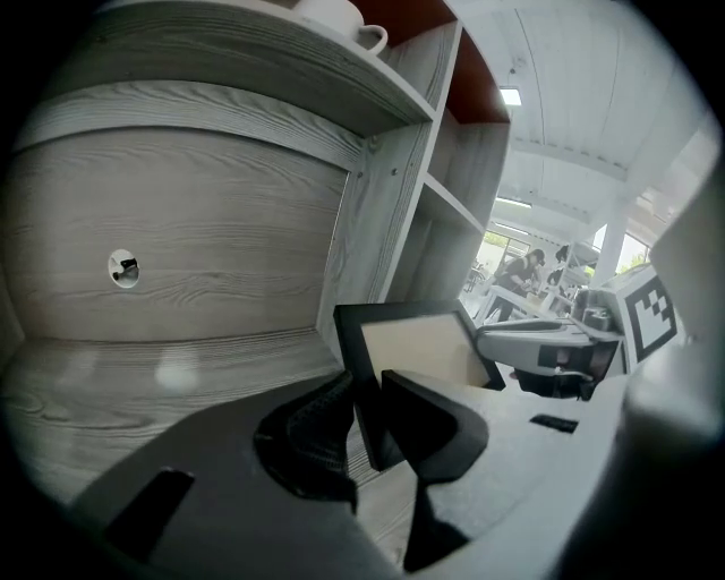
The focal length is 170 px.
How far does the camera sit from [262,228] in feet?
0.656

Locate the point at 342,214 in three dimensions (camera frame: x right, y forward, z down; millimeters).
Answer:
(-31, 241, -110)

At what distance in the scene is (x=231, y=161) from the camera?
0.140 m

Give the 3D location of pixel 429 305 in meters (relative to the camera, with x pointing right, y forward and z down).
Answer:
(0.061, 0.151, 0.015)

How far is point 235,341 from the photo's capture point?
0.735 ft

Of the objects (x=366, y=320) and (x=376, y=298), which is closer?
(x=366, y=320)

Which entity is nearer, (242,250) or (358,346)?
(358,346)

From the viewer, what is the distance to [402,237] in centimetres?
16.8

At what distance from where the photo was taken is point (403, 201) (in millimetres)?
158

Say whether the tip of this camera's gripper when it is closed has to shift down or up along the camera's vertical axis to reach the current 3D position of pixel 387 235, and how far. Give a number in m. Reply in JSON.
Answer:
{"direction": "up", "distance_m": 0.111}

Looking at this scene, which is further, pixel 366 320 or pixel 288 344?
pixel 288 344

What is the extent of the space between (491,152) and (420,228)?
244mm

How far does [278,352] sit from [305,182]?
25.0cm

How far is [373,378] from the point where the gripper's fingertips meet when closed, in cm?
0.8

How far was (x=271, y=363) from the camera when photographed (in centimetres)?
21.6

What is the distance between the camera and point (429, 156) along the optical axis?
139 mm

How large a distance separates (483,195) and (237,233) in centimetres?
44.9

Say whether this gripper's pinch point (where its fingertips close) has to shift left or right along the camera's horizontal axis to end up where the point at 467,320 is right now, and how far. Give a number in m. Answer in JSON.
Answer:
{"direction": "right", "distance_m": 0.099}

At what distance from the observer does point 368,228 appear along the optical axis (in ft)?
0.653

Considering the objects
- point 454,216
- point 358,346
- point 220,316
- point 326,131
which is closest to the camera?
point 358,346

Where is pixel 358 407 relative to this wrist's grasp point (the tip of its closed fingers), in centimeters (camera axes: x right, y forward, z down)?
(-1.1, -1.1, 2.4)

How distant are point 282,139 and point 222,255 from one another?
0.161m

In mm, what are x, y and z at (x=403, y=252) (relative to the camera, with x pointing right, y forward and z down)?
(94, 387, -86)

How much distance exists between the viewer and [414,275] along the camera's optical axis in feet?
1.455

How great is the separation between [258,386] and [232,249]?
0.584 ft

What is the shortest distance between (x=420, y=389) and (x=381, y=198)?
18.6 centimetres

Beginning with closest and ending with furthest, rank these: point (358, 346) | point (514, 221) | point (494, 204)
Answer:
point (358, 346) → point (494, 204) → point (514, 221)
